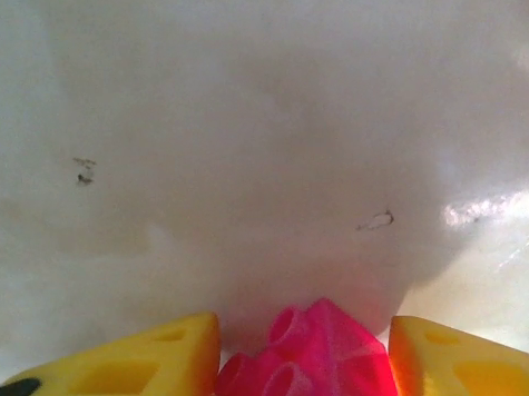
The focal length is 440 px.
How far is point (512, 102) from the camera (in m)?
0.082
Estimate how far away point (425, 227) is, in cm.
9.0
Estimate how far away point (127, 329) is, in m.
0.095
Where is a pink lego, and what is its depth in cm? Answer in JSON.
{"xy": [320, 384], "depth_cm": 7.1}
